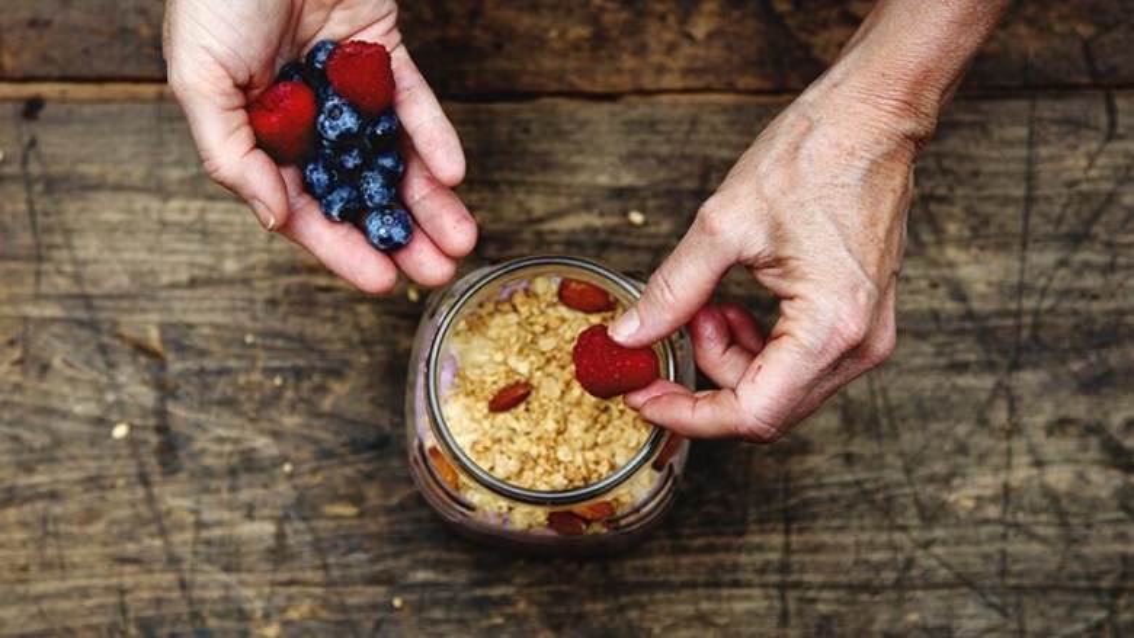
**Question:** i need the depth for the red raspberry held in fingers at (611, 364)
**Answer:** I'd estimate 0.437 m.

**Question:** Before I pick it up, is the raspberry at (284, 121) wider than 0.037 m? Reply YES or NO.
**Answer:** NO

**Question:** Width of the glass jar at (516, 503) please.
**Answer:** About 0.082 m.

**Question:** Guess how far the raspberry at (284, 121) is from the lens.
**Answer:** That's 0.458 m.

